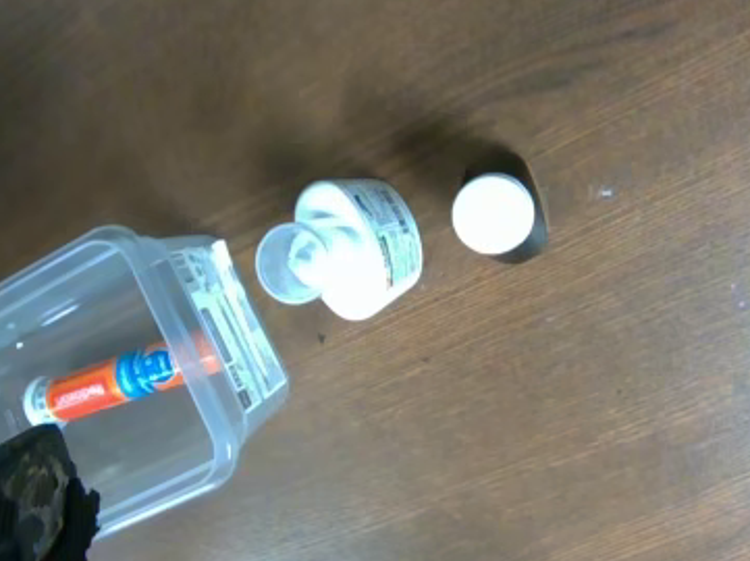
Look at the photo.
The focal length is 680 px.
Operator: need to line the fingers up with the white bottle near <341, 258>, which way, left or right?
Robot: Left.
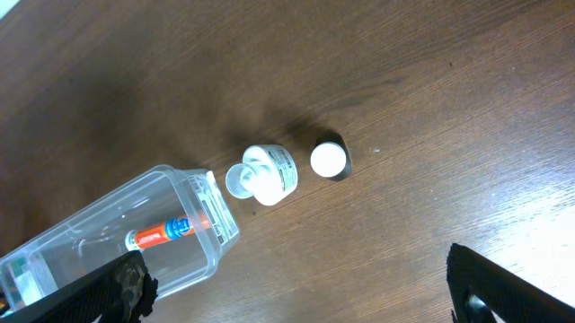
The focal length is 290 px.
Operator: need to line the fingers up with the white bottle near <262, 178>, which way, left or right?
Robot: Left.
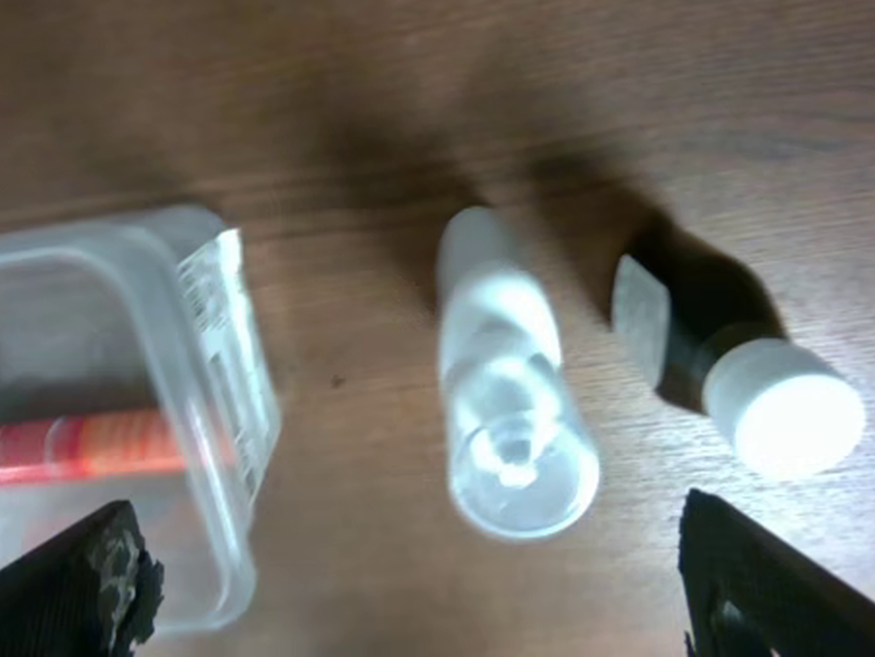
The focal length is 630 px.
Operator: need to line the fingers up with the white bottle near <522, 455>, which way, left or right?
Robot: Right.
